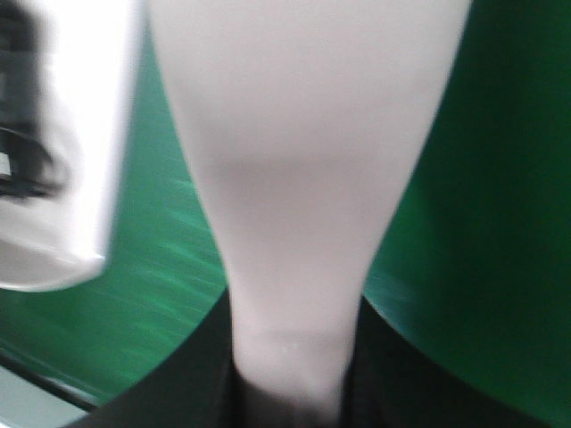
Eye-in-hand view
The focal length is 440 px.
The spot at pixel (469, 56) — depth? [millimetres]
Somewhere near 186 millimetres.

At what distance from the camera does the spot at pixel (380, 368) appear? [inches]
It's roughly 3.0 inches from the lens.

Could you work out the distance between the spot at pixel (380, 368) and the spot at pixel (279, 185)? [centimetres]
Somewhere around 3.7 centimetres.

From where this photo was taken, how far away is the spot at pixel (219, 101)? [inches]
Looks like 2.9 inches.

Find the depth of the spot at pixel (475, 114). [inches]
The camera is 7.7 inches from the spot at pixel (475, 114).

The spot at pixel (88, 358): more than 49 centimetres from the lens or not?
No.

